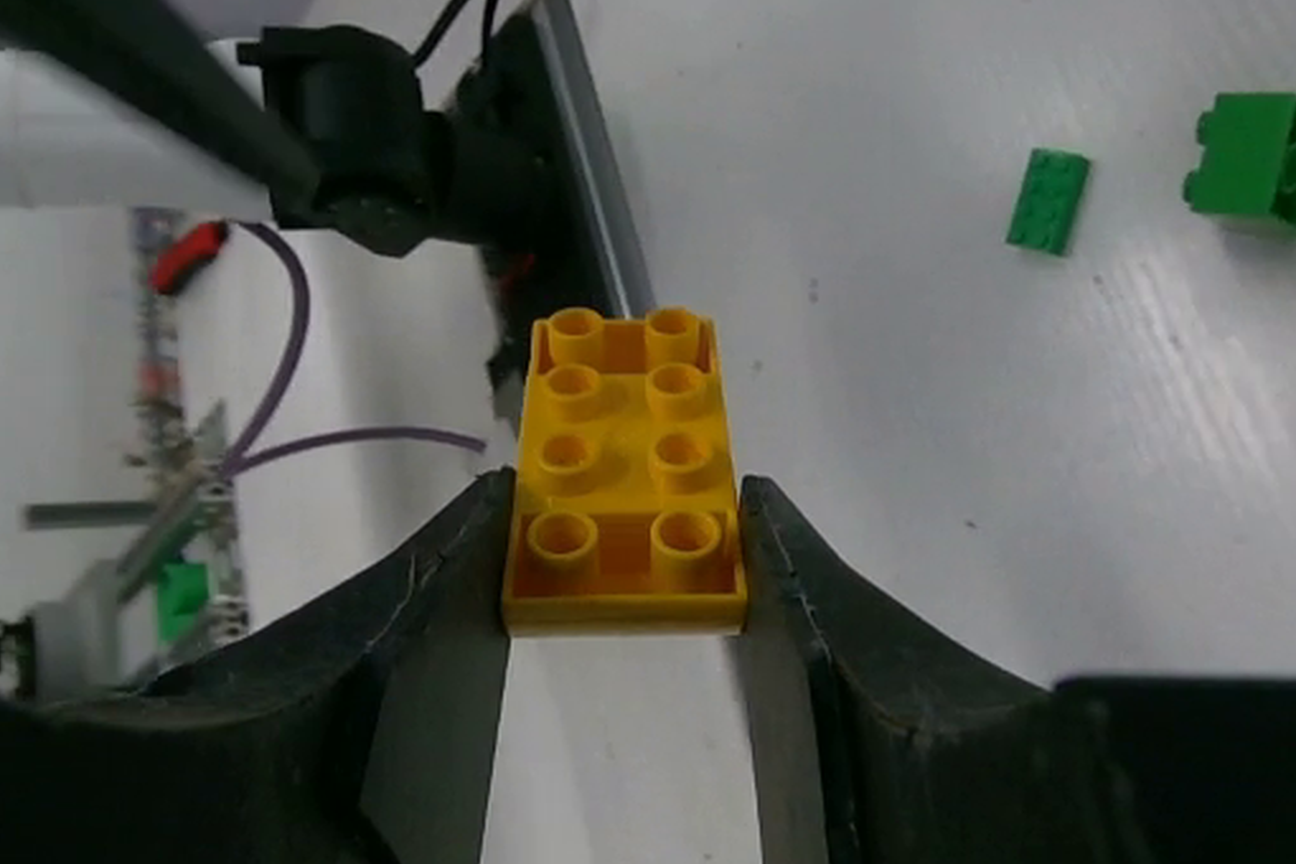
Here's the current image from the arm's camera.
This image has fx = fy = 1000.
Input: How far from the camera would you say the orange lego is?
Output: 14.3 cm
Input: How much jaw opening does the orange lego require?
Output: 3.1 cm
